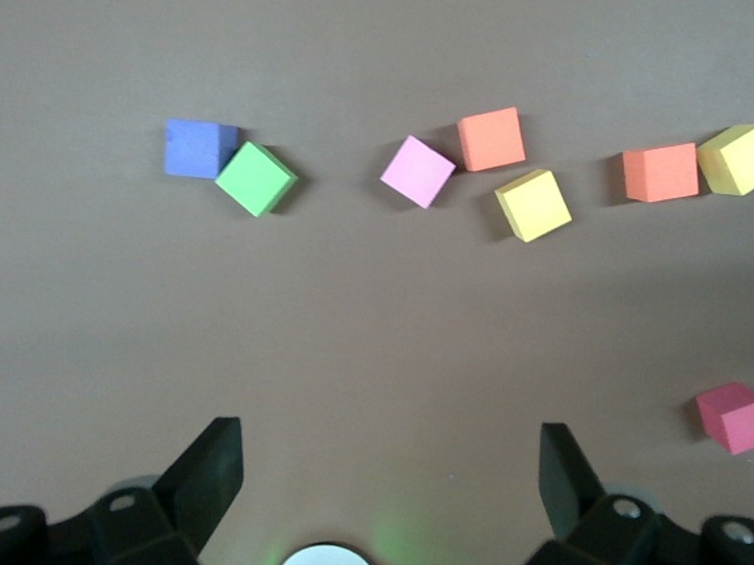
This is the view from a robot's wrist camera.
Query: Shifting the orange cube near (491, 135) which way, left or right in the camera view, would widen the horizontal gap between it and the pink block near (732, 410)?
1. left
2. right
Result: 1. left
Query: Camera's view: is rightward or leftward the way to push the pink block near (732, 410) so it ends up touching the yellow block near (531, 201)?
1. rightward
2. leftward
Result: 2. leftward
Query: To centre the orange cube near (491, 135) in view, should the wrist camera pan right or left?
1. right
2. left
Result: 1. right
Query: Of the left or right border of the picture, which does the yellow block near (531, 201) sit away from?
1. left
2. right
Result: 1. left
